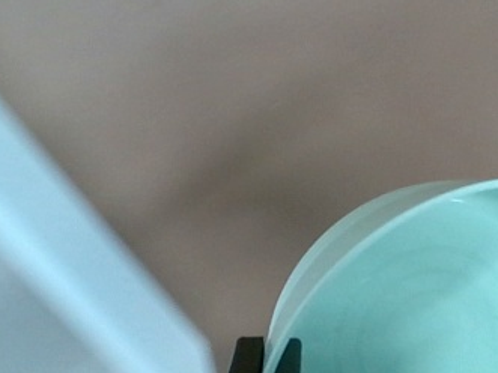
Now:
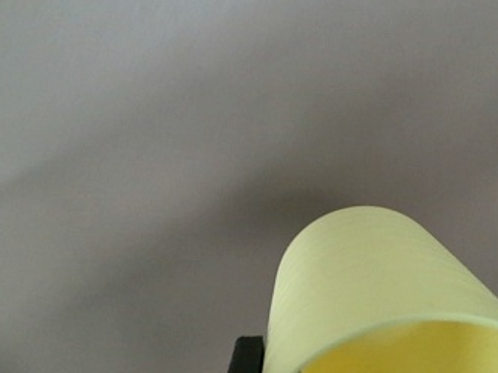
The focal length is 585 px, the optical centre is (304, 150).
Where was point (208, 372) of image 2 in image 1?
[212, 53]
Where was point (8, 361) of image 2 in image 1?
out of view
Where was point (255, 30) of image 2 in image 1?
out of view
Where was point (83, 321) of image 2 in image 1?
[77, 0]
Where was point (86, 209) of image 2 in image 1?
out of view
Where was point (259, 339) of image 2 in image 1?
on the gripper
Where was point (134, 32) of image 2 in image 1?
out of view
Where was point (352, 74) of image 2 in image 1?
out of view
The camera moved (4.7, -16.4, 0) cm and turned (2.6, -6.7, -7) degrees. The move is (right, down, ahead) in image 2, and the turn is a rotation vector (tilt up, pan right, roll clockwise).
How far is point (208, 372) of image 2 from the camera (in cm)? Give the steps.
Match in image 1: (212, 53)
Lens distortion: small
Corrected for the turn = (212, 53) rotated by (-2.6, 6.7, 7) degrees = (292, 75)
Shift in y = 75 - 372 = -297 px
Pixels from centre = 75 - 150 = -75 px
Depth = (focal length * move down - pixels from centre * move ahead) / shift = (585 * (-16.4) - (-75) * 0) / (-297) = (-9594 - 0) / (-297) = -9594 / (-297) = 32.3 cm
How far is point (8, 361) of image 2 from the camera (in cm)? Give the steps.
Match in image 1: out of view, so can't triangulate
Estimated depth: about 31.2 cm
